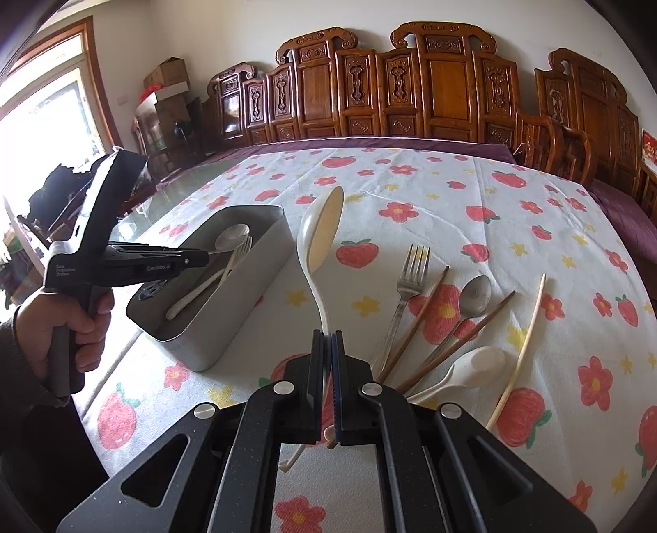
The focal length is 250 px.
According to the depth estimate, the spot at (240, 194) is 0.506 m from the camera.
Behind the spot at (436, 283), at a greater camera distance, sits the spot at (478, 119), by 0.594 m.
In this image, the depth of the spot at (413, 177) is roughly 0.421 m.
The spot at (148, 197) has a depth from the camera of 1.457 m.
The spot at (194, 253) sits 0.238 m from the camera.
